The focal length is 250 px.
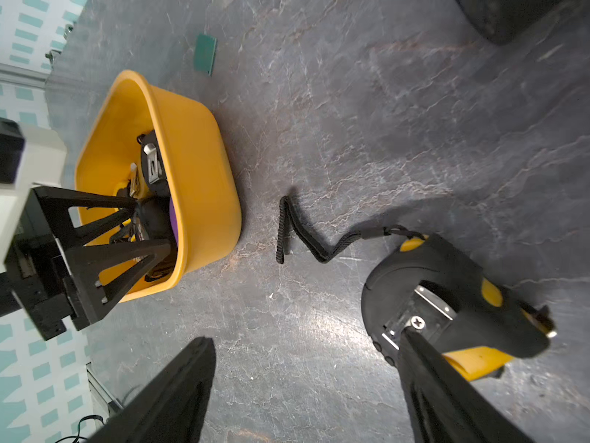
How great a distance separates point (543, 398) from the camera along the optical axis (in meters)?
0.11

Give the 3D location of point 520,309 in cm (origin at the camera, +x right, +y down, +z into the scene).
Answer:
(10.2, 3.7, 10.8)

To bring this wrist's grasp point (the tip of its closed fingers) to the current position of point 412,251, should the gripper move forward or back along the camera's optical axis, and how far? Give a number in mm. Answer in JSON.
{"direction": "forward", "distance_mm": 22}

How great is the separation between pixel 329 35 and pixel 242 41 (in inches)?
3.40

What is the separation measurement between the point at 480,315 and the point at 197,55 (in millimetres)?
292

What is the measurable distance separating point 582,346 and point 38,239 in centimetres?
34.6

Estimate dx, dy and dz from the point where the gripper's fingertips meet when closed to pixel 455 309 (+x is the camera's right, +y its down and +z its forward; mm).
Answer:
(65, -13, 9)

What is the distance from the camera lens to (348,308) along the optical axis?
0.17 meters

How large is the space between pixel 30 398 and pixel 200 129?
2.931 feet

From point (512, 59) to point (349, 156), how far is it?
0.09 meters

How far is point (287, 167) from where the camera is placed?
19.2 centimetres

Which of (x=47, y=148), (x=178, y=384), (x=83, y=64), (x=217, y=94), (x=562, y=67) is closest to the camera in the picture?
(x=178, y=384)

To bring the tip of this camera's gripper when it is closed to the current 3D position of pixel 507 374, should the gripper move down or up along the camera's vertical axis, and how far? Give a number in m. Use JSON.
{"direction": "down", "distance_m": 0.023}

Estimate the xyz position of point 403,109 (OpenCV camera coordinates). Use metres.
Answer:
(0.061, -0.059, 0.135)

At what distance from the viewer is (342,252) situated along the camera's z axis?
17.2 cm

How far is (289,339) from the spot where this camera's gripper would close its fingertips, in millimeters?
127

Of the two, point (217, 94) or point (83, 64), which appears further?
point (83, 64)

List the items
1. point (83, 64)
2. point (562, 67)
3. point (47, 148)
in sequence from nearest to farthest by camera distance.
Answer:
1. point (562, 67)
2. point (47, 148)
3. point (83, 64)

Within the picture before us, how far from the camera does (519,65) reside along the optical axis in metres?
0.10

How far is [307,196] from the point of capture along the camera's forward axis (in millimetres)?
184

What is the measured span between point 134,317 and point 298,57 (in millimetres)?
469

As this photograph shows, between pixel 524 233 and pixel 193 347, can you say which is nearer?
pixel 193 347

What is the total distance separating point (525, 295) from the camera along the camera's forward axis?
113mm

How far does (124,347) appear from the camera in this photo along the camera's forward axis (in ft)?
1.65

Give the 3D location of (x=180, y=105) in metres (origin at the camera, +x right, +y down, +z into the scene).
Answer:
(-0.092, -0.088, 0.203)

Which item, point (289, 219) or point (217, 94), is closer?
point (289, 219)

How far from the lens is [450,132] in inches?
4.83
